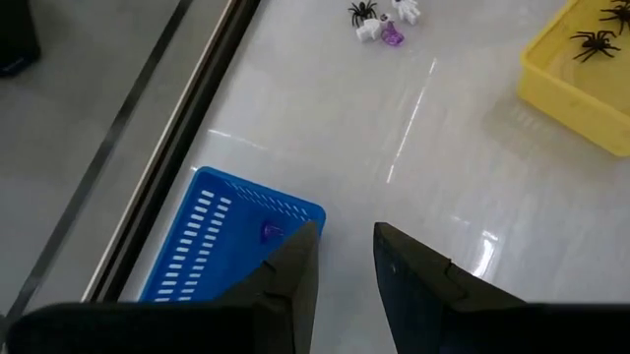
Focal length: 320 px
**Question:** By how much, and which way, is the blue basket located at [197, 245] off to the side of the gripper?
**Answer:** 11.3 cm to the left.

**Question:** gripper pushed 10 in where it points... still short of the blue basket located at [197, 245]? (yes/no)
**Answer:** No.

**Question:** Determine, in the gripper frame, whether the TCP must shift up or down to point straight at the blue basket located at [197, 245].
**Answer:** Down.

